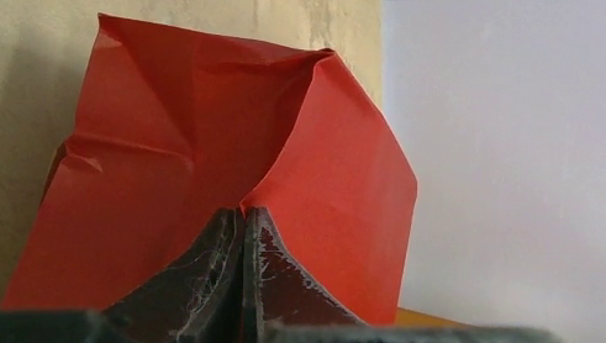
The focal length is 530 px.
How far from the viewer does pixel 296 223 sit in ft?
0.567

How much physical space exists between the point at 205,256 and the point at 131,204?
0.078 metres

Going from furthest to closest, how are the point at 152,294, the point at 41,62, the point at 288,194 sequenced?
the point at 41,62 → the point at 288,194 → the point at 152,294

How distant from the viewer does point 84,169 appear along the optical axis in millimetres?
175

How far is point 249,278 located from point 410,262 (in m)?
0.491

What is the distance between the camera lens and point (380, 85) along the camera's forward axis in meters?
0.509

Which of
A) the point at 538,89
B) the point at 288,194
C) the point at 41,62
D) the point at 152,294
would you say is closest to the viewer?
the point at 152,294

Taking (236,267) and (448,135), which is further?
(448,135)

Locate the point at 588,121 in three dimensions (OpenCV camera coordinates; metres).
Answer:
(0.237, -0.042, 0.454)

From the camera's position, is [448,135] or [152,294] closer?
[152,294]

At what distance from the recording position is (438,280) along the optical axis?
555mm

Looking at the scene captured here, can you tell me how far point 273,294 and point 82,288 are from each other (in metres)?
0.109

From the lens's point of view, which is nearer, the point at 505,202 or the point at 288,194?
the point at 288,194

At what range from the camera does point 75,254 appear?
0.564ft

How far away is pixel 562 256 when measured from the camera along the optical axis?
0.493 meters

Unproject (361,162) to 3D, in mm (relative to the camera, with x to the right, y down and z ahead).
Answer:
(21, -4, 200)

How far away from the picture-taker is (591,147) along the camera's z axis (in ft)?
1.503

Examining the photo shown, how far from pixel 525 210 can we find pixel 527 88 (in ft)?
0.364

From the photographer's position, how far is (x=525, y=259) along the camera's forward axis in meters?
0.509

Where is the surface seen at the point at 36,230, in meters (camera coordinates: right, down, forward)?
(-0.090, 0.020, 0.175)

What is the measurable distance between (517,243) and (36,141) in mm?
437

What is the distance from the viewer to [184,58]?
16.8 centimetres

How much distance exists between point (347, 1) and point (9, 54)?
0.294 m
